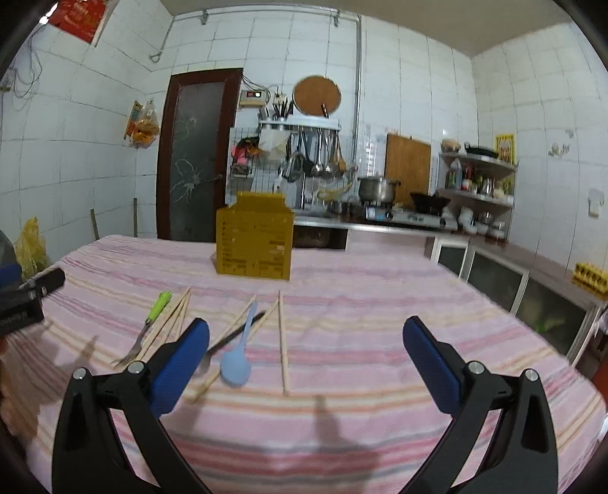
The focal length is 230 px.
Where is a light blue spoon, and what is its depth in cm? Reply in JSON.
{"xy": [238, 361], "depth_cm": 22.2}
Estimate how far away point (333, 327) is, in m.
0.308
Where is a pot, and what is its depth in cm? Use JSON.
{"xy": [378, 190], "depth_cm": 135.2}
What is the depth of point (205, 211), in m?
1.713
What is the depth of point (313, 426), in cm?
15.5
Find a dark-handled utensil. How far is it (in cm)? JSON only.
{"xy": [229, 337], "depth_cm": 26.4}
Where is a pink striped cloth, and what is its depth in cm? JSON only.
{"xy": [380, 304], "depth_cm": 37.3}
